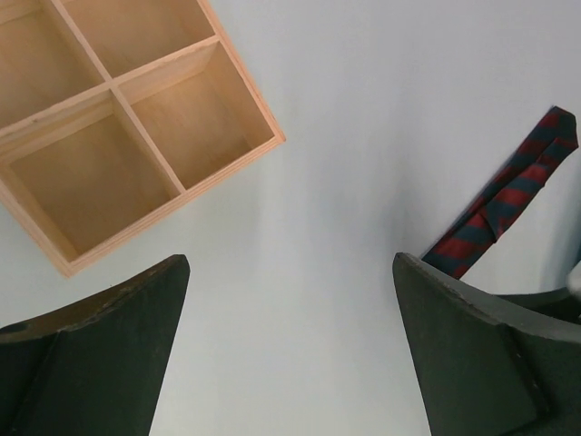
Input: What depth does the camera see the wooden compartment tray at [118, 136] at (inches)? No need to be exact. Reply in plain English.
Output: The camera is 9 in from the wooden compartment tray at [118, 136].
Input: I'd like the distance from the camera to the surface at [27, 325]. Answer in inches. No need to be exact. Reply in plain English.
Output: 3 in, roughly.
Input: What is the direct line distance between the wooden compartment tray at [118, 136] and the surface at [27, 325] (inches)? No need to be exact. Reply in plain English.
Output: Around 8 in.
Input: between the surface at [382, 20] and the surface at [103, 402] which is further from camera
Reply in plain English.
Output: The surface at [382, 20] lies farther out.
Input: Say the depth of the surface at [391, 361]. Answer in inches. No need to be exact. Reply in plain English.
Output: Its depth is about 14 in.
